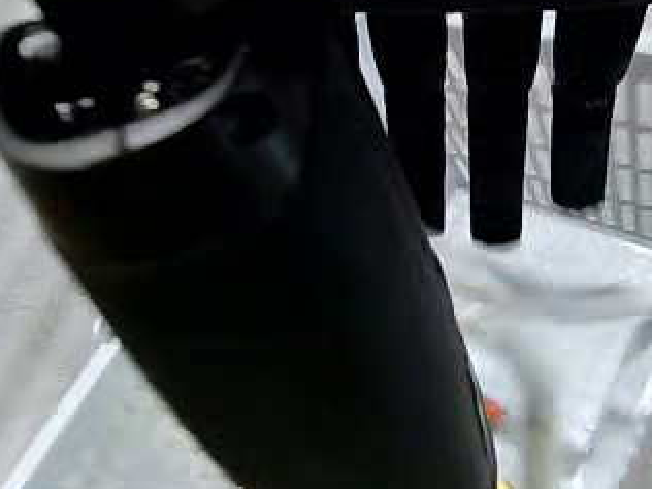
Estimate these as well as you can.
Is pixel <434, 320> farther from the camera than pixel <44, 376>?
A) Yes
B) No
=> B) No
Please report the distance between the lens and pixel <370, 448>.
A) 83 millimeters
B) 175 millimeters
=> A) 83 millimeters
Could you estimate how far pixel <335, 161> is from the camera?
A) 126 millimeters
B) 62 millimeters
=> B) 62 millimeters
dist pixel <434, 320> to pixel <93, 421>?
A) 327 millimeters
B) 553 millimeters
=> A) 327 millimeters
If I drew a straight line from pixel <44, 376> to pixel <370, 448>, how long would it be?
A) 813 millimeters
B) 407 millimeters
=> A) 813 millimeters
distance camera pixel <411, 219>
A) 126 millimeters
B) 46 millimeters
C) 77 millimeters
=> C) 77 millimeters
